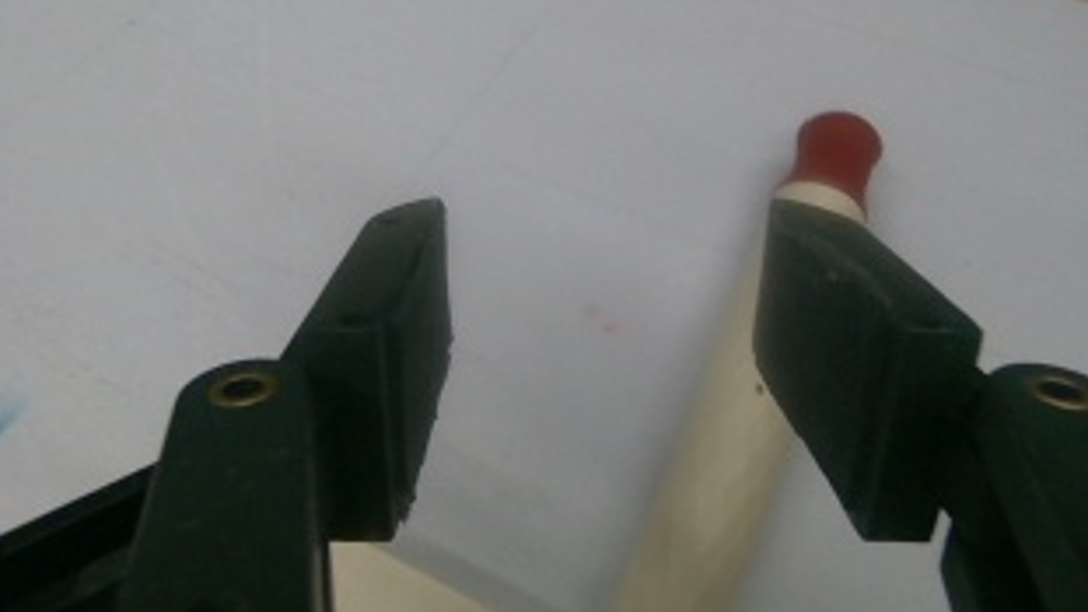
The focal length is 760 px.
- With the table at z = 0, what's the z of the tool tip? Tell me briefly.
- I'd estimate 6.7 cm.
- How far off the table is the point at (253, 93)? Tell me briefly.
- It's 0.0 cm up.
